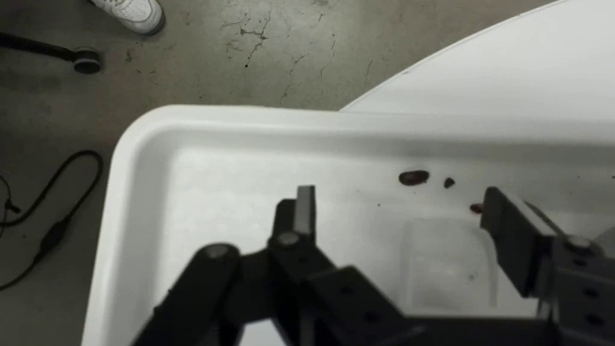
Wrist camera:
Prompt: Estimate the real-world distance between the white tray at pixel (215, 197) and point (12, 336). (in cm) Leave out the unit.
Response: 107.2

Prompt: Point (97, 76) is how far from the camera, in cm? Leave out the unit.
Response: 113.2

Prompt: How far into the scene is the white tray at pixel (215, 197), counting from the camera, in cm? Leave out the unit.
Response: 23.5

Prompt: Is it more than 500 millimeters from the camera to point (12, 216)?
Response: Yes.

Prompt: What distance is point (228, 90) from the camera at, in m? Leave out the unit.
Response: 1.088

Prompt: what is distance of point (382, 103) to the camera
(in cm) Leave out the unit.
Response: 23.9

